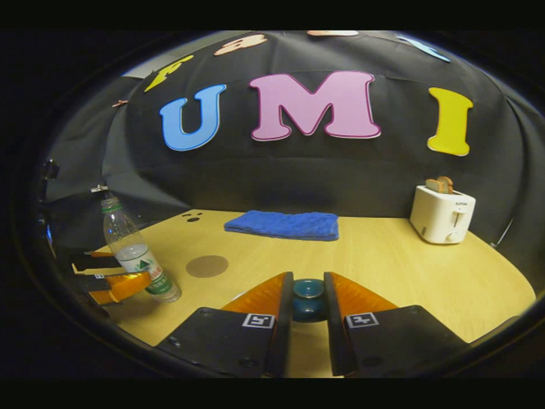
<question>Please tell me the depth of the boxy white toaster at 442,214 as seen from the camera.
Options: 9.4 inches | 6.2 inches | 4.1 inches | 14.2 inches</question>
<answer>9.4 inches</answer>
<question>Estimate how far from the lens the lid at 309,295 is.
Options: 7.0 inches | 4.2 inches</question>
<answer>4.2 inches</answer>
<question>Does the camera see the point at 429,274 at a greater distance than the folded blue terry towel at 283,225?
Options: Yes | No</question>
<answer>No</answer>
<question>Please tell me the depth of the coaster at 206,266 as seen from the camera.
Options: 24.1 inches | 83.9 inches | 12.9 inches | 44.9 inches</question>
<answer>12.9 inches</answer>
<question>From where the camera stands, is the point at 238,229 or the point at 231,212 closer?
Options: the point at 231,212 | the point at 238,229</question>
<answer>the point at 238,229</answer>
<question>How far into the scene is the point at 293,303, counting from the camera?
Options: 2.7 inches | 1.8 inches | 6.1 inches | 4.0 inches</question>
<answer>4.0 inches</answer>
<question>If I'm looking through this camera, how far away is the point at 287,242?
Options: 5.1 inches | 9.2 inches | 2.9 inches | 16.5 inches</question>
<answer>16.5 inches</answer>
